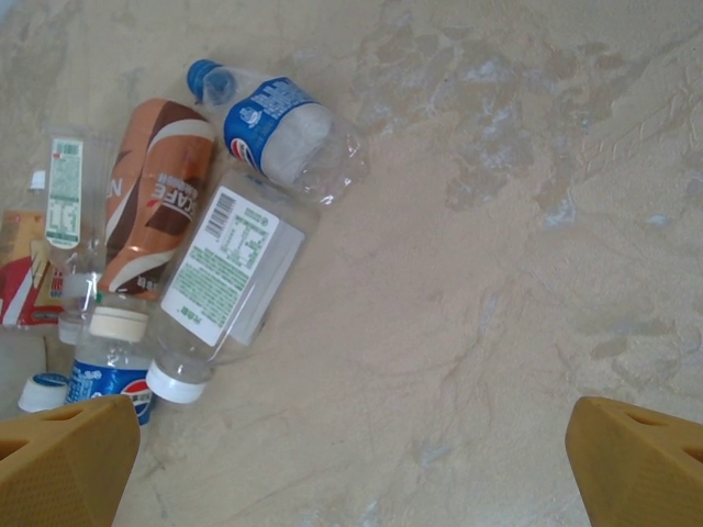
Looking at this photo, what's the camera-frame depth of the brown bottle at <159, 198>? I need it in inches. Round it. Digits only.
11
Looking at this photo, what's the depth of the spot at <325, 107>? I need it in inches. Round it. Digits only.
11
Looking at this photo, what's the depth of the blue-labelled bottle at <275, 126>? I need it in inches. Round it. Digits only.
10
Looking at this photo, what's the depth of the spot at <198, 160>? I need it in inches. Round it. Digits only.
12
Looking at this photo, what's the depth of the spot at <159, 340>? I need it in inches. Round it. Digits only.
11
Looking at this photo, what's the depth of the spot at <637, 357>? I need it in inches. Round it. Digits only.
9
